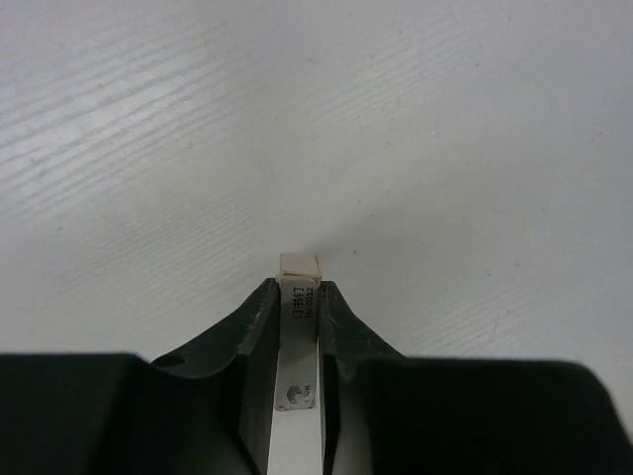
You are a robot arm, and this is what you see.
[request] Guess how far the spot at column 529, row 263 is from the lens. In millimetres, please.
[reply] 210
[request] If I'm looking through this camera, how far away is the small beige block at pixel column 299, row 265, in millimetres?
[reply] 152
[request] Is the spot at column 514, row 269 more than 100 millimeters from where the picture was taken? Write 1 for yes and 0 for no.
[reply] 1
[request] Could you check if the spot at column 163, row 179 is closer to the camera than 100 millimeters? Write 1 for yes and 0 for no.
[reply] 0
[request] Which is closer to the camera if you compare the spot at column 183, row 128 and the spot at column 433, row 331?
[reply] spot at column 183, row 128
